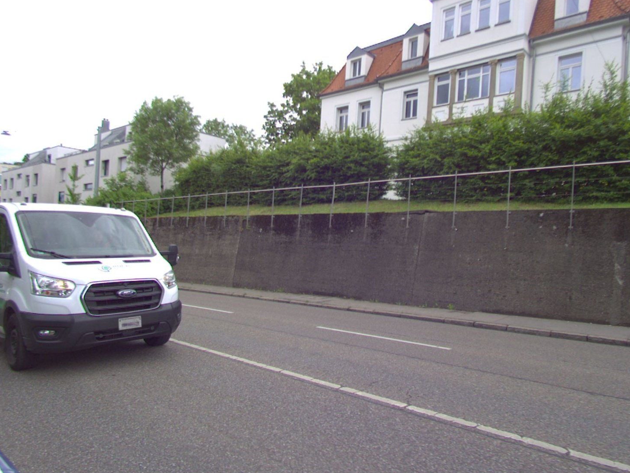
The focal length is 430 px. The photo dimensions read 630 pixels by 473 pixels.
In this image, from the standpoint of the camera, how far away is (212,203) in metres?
25.8

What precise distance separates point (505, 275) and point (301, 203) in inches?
419

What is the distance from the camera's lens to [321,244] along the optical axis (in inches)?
606

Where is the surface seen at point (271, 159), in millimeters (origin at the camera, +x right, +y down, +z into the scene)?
(-2179, -3802, 21858)

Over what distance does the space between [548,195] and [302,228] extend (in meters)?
8.33

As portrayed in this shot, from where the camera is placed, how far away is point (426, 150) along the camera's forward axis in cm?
1564

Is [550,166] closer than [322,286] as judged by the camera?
Yes

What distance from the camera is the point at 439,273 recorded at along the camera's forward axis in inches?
478

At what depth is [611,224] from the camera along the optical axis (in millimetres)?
9519

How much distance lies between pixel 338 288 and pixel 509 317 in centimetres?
573

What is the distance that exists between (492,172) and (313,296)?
7244 mm

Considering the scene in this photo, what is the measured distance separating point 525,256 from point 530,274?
455 millimetres

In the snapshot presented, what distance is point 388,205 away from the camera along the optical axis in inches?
642

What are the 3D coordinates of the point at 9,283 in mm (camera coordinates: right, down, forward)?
(-4008, 594, 5803)

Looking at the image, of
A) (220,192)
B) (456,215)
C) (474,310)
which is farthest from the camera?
(220,192)

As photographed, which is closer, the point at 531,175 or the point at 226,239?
the point at 531,175

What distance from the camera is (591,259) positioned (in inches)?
380

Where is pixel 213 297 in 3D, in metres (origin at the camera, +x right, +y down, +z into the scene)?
(-3.67, 2.17, 15.79)

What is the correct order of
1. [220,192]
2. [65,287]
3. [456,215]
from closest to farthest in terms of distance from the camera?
[65,287] → [456,215] → [220,192]

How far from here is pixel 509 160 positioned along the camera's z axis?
1339 centimetres

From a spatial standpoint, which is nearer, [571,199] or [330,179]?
[571,199]

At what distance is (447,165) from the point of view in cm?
1483

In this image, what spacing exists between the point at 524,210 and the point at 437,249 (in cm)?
275
